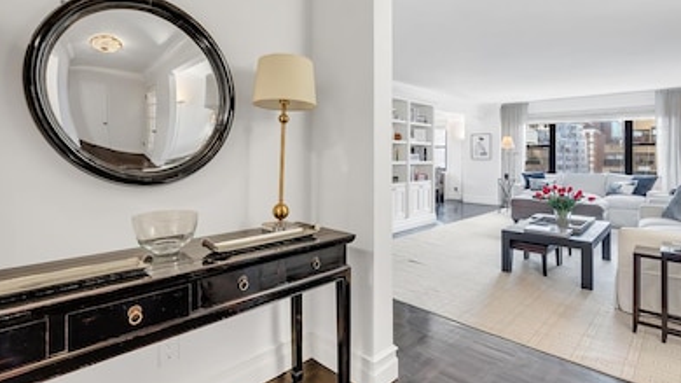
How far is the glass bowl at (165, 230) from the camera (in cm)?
145.0
